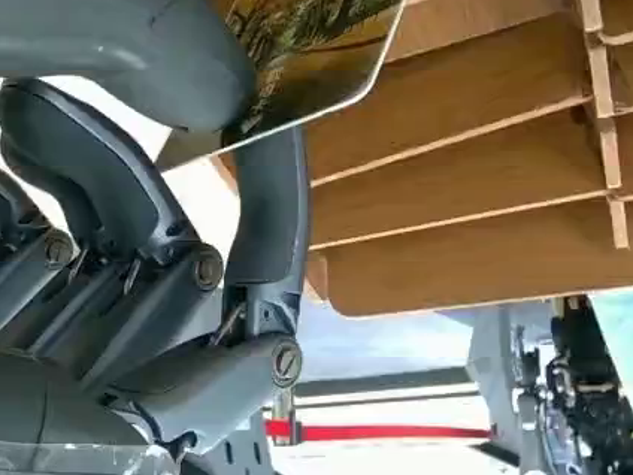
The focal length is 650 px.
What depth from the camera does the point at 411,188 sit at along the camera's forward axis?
0.718 ft

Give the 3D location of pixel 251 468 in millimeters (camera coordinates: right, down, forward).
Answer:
(-147, 508, 1429)

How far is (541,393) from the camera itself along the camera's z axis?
209.0 cm

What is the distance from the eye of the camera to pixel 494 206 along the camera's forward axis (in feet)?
0.67

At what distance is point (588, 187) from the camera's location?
194 millimetres

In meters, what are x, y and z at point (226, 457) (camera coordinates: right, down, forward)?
(-0.198, 0.474, 1.390)

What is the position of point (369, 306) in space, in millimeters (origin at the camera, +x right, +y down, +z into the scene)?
(19, 26, 247)

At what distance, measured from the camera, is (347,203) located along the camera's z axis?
0.745 feet

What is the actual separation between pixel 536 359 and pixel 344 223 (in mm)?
2095

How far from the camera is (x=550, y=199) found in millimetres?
198

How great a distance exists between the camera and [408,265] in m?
0.24

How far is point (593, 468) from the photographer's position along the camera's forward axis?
1929mm

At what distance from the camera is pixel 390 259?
0.25 metres
